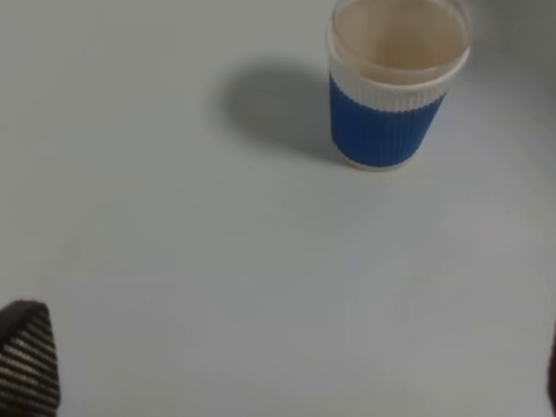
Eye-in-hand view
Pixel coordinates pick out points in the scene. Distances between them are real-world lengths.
Going straight from point (97, 277) to point (309, 17) covers 15.0 cm.
Measured from the camera, the farther of point (309, 17) and point (67, 334) is point (309, 17).
The distance from point (152, 395) to point (67, 334) is 3.6 cm.
